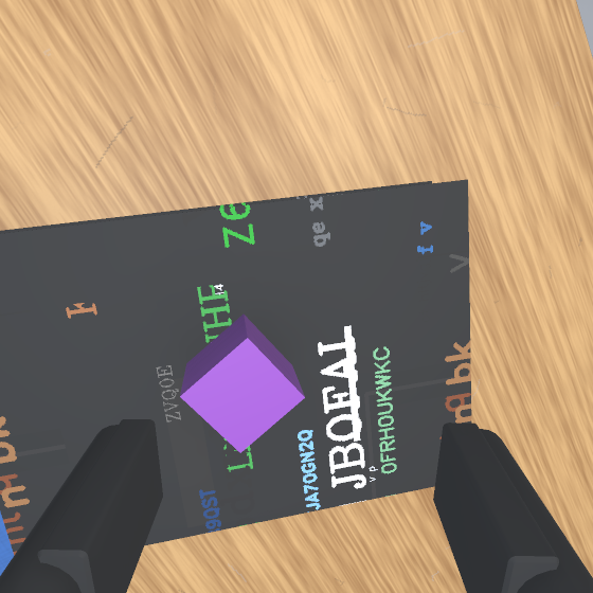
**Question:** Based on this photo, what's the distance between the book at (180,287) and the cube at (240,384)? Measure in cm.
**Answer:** 4.3 centimetres

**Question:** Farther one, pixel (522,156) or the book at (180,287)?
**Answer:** pixel (522,156)

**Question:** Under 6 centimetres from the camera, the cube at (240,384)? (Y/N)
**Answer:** N

